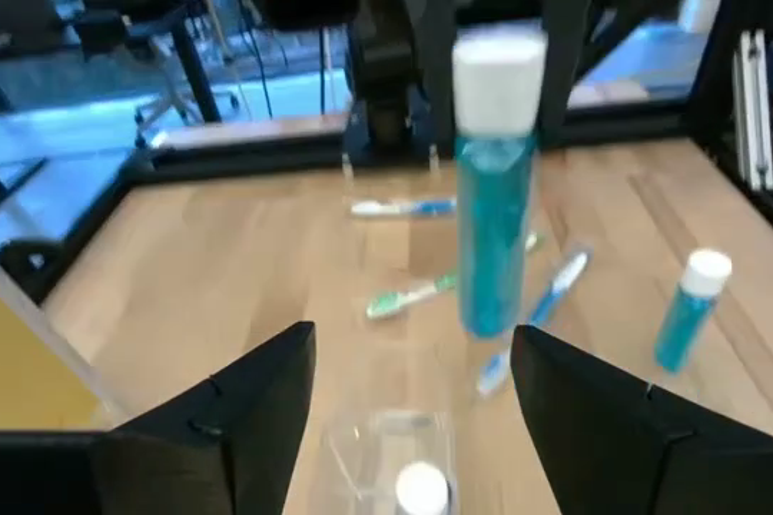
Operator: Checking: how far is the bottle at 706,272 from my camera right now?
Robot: 10.8 in.
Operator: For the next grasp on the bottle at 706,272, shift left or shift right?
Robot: Right.
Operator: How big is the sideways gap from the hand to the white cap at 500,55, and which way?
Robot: 0.8 in right.
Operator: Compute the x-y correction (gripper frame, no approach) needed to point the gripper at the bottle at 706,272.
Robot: 7.5 in right and 1.7 in down.
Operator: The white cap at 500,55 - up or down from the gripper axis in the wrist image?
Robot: Up.
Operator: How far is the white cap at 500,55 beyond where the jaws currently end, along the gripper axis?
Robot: 0.9 in.
